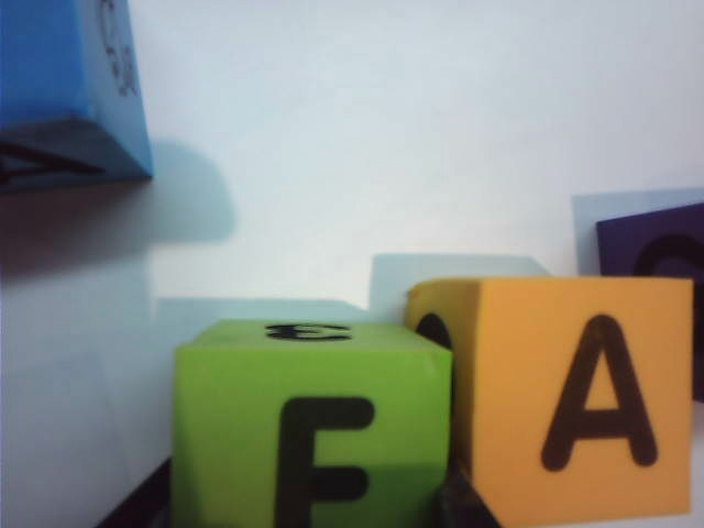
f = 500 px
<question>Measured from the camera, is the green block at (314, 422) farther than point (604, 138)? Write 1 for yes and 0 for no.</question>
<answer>0</answer>
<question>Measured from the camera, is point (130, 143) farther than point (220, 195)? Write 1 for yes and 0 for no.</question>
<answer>0</answer>
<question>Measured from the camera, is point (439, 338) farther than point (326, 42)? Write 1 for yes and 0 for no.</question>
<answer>0</answer>
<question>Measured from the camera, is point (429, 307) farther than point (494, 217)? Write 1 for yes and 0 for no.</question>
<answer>0</answer>
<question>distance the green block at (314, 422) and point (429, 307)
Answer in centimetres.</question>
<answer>4.7cm</answer>
